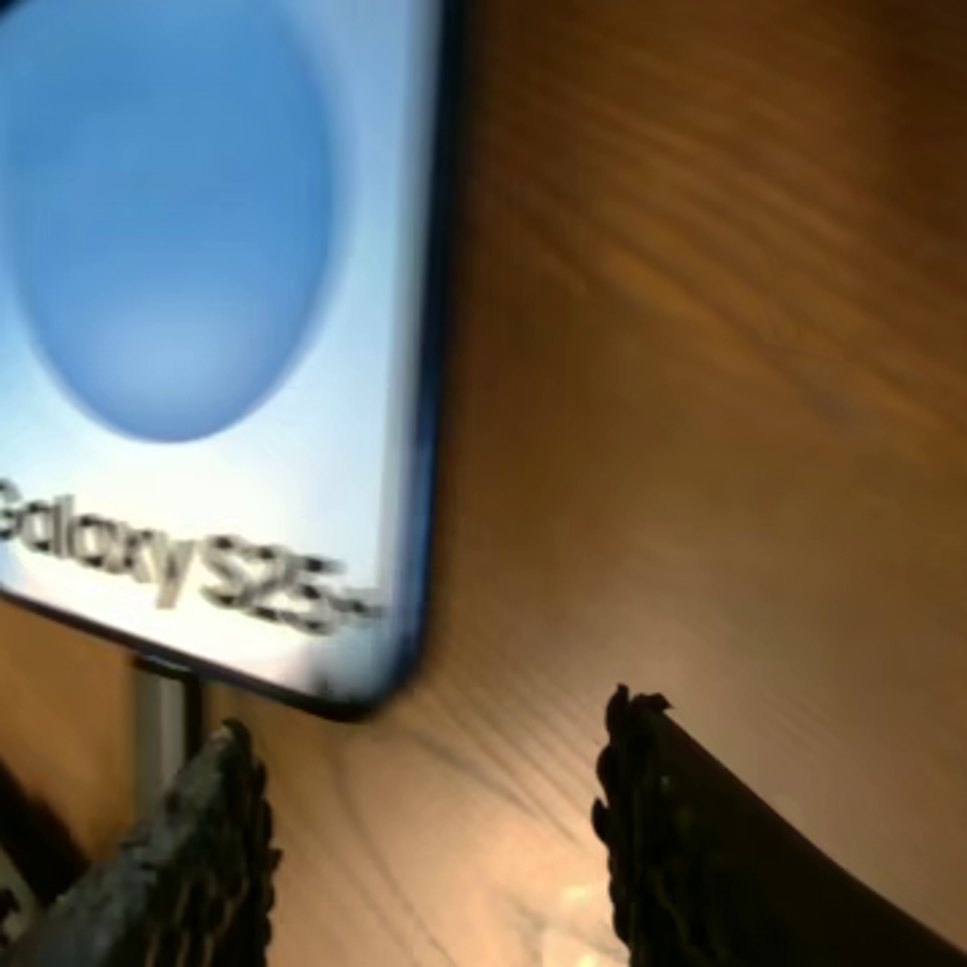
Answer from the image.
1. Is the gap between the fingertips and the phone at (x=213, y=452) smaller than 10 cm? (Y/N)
Y.
